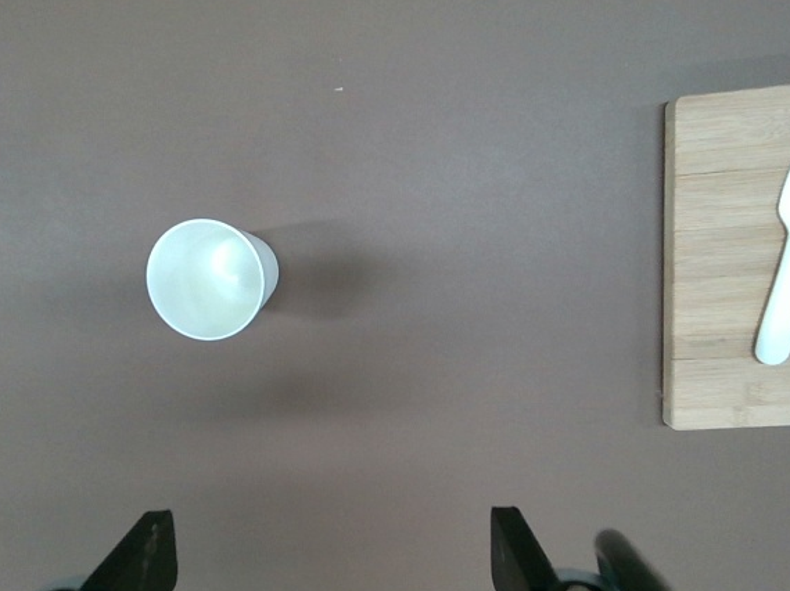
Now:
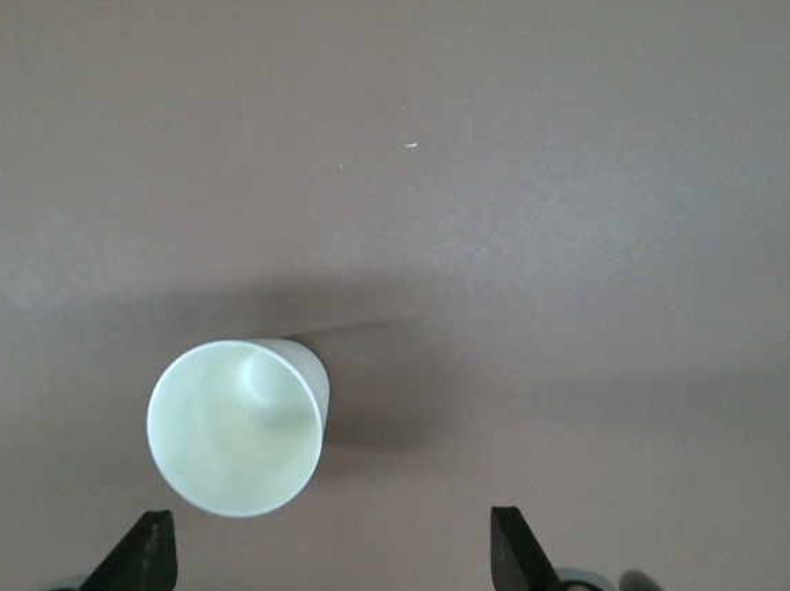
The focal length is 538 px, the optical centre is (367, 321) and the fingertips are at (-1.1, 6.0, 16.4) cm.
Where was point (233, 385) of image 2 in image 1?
[208, 266]
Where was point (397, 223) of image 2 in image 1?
[327, 147]
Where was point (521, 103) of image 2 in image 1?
[420, 58]
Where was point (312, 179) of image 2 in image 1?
[264, 113]
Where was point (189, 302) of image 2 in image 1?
[175, 205]
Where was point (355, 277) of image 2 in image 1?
[298, 188]
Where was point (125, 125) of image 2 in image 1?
[123, 69]
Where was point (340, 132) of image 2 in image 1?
[285, 78]
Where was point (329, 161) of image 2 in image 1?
[276, 99]
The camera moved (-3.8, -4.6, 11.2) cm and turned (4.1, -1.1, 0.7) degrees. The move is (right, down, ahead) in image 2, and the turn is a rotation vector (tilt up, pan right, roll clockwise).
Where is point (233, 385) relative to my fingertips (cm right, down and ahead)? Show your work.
In image 1: (208, 266)
Lens distortion: small
With the camera's turn undone = (208, 266) rotated by (-4.1, 1.1, -0.7) degrees = (219, 307)
Parallax in y = 307 - 385 = -78 px
Pixels from centre = 307 - 321 = -14 px
Depth = (focal length * move down - pixels from centre * move ahead) / parallax = (538 * (-4.6) - (-14) * 11.2) / (-78) = (-2474.8 - (-156.8)) / (-78) = -2318 / (-78) = 29.7 cm
Right of the camera = (x - centre x) * depth / focal length = (233 - 367) * 29.7 / 538 = -7.4 cm
Down from the camera = (y - centre y) * depth / focal length = (385 - 321) * 29.7 / 538 = 3.5 cm
From the fingertips = (right, down, depth) - fingertips = (-7.4, 3.5, 29.7) - (-1.1, 6.0, 16.4) = (-6.3, -2.5, 13.3) cm
Is that point where the fingertips would close? no
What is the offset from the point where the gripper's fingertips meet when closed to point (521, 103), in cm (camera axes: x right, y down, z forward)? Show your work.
In image 1: (420, 58)
Lens distortion: small
With the camera's turn undone = (420, 58) rotated by (-4.1, 1.1, -0.7) degrees = (426, 103)
Parallax in x = 426 - 521 = -95 px
Pixels from centre = 426 - 367 = 59 px
Depth = (focal length * move right - pixels from centre * move ahead) / parallax = (538 * (-3.8) - 59 * 11.2) / (-95) = (-2044.4 - 660.8) / (-95) = -2705.2 / (-95) = 28.5 cm
Right of the camera: about 8.2 cm
Down from the camera: about -11.7 cm
From the fingertips = (right, down, depth) - fingertips = (8.2, -11.7, 28.5) - (-1.1, 6.0, 16.4) = (9.3, -17.7, 12.1) cm
Is that point where the fingertips would close? no
